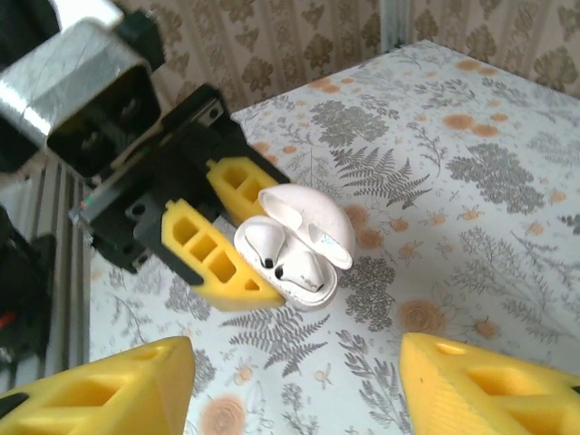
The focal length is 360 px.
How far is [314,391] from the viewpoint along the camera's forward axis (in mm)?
297

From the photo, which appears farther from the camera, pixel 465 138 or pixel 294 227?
pixel 465 138

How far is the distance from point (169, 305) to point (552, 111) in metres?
0.57

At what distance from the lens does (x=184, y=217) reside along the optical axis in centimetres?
15.4

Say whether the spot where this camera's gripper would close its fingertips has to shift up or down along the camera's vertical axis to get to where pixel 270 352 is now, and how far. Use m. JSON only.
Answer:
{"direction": "down", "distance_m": 0.091}

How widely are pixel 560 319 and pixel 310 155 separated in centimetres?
35.4

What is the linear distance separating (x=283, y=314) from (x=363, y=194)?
0.611ft

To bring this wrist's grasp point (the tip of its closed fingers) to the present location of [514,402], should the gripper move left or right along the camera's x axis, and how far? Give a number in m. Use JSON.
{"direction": "right", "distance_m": 0.036}

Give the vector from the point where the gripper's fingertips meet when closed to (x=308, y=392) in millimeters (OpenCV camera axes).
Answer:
(12, 113, 204)

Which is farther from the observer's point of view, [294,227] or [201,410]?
[201,410]

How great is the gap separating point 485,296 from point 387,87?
42.5 cm

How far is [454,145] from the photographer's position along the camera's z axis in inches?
18.94

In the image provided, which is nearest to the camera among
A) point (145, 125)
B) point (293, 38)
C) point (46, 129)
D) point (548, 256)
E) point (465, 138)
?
point (46, 129)

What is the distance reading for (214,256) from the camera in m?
0.15

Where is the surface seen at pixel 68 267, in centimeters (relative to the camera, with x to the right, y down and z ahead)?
(-29.6, 6.7, 46.3)

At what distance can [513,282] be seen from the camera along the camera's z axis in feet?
1.08

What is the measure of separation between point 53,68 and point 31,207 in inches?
23.25

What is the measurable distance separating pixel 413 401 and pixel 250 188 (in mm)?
110

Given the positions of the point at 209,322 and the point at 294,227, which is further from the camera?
the point at 209,322

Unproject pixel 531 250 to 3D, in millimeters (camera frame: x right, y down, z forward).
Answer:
(238, 33, 349)

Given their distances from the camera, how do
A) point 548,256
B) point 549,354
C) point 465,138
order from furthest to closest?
point 465,138, point 548,256, point 549,354

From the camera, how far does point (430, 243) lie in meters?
0.38

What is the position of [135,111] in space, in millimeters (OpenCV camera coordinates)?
(-58, -39, 130)

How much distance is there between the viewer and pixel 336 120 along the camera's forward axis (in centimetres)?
58.0

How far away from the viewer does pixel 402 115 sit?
553 mm

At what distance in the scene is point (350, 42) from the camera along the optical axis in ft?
2.52

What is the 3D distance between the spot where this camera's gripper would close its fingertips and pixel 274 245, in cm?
5.4
